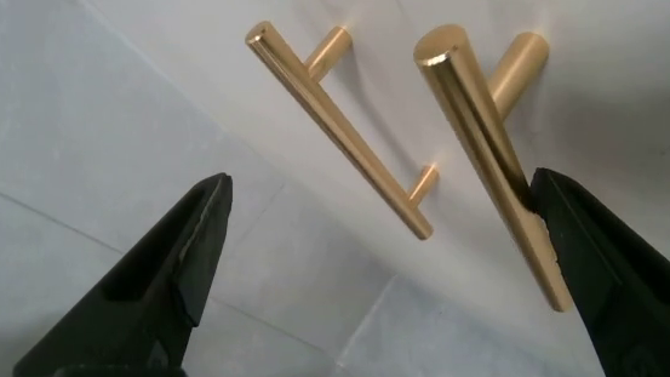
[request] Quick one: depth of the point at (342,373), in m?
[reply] 0.799 metres.
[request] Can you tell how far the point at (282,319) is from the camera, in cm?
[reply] 69.8 centimetres.
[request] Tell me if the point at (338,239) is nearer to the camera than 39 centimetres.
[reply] No.
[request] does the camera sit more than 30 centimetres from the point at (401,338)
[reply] Yes.
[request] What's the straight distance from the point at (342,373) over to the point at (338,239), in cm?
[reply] 30.1 centimetres.
